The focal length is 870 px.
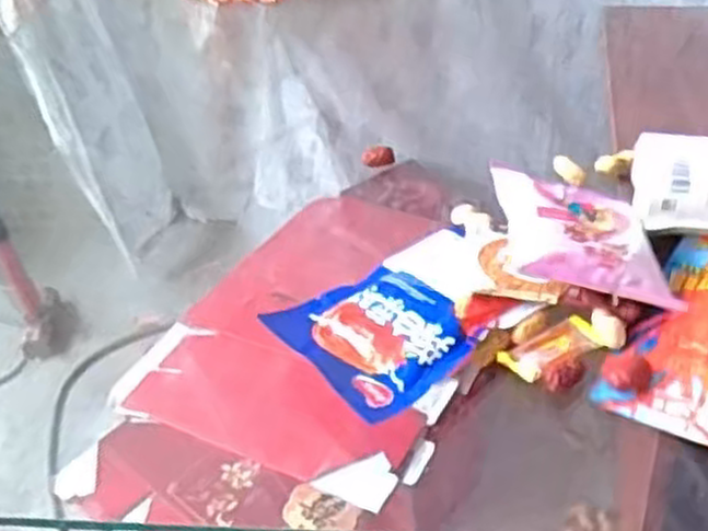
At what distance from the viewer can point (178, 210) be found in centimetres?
139.9

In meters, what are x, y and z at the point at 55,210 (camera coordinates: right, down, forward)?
(-0.427, -0.081, 1.336)

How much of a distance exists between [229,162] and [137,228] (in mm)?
167

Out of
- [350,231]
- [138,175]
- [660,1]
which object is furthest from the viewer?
[138,175]

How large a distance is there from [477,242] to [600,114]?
2.143 ft

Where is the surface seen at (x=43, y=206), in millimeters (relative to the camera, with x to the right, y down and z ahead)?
(-443, -87, 1333)

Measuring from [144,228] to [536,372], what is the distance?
3.096ft

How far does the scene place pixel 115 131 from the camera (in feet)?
4.11

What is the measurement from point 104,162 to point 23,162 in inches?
4.39

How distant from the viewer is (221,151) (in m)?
1.38

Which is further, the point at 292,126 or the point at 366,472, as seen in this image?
the point at 292,126

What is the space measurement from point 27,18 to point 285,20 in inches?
11.85

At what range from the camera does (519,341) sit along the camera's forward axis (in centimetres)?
55.3

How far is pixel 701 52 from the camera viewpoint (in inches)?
42.70

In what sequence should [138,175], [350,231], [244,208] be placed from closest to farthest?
[350,231], [138,175], [244,208]

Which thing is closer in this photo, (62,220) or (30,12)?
(30,12)

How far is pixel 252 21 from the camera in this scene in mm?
1103

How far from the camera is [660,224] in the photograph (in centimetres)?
58.1

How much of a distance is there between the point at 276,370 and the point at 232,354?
0.200 feet

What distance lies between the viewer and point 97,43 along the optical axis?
1.18 meters

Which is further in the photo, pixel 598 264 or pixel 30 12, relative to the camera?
pixel 30 12

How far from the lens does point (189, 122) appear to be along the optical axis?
1341 mm

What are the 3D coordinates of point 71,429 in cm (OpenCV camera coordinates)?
(-35.8, 21.0, 119.6)
